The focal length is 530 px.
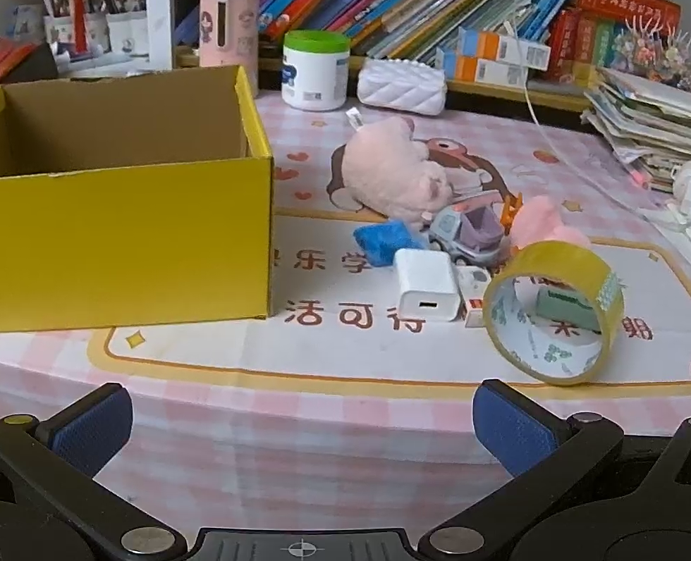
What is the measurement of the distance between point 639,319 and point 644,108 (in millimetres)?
351

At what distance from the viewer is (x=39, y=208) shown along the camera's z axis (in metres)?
0.27

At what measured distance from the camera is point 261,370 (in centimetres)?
32.4

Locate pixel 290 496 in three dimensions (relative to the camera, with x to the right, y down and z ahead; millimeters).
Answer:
(-36, 149, 341)

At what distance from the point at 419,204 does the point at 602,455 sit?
381 mm

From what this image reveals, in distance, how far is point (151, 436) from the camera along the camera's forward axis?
12.44 inches

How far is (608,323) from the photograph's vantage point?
0.29 metres

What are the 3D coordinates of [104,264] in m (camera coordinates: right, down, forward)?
(-0.150, -0.009, 0.304)

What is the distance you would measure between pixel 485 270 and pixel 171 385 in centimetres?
25.1

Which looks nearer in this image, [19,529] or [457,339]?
[19,529]

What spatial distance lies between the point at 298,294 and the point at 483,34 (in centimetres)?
58.9

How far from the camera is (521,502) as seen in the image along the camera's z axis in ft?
0.23

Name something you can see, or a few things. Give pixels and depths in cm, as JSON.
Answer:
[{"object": "yellow box", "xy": [90, 237], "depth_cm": 29.1}, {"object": "table", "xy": [231, 436], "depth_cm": 30.9}]

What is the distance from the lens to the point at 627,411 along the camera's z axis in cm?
32.0

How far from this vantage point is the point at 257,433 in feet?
1.00

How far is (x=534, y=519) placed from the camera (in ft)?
0.22

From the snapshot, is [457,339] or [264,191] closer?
[264,191]

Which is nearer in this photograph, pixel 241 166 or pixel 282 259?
pixel 241 166
